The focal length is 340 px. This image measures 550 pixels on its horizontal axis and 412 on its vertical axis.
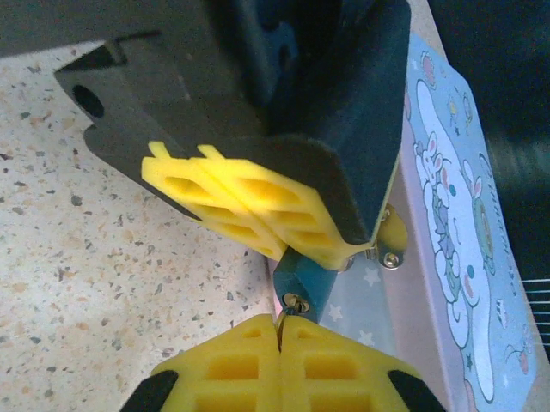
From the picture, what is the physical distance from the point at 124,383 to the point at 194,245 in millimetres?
54

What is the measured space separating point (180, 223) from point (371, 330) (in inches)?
3.32

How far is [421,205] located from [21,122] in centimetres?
13.6

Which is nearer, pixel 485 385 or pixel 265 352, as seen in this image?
pixel 265 352

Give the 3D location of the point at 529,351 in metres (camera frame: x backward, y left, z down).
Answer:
(-0.180, -0.137, 0.077)

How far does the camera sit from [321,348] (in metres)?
0.073

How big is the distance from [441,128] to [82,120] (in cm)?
14.7

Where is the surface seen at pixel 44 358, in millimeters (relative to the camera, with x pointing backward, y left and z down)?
(-98, 69, 44)

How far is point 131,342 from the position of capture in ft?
0.379

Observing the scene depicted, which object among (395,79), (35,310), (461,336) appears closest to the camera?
(395,79)

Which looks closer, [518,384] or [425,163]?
[425,163]

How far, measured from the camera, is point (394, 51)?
0.061m

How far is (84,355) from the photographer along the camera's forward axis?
0.105m

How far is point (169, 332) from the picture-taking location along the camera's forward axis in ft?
0.411

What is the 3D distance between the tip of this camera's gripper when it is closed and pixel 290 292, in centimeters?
1.2

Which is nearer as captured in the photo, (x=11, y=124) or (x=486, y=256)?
(x=11, y=124)

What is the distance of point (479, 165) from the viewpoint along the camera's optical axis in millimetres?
184

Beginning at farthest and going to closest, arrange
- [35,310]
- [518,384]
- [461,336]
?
[518,384]
[461,336]
[35,310]

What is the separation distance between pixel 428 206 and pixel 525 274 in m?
0.517

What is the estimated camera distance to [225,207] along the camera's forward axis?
72mm

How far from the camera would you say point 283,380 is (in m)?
0.061

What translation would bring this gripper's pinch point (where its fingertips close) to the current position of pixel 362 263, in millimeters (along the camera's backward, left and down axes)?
(-28, -30, -15)

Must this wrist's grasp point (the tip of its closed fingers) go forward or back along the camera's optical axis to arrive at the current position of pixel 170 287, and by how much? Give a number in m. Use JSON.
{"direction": "forward", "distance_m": 0.036}

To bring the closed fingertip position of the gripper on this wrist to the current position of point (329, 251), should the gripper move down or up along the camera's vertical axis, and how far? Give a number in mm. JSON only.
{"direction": "up", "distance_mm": 24}

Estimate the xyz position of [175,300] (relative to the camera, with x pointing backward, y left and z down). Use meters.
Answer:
(-0.129, 0.039, 0.035)

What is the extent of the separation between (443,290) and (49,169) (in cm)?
14.0

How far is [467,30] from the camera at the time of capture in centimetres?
46.0
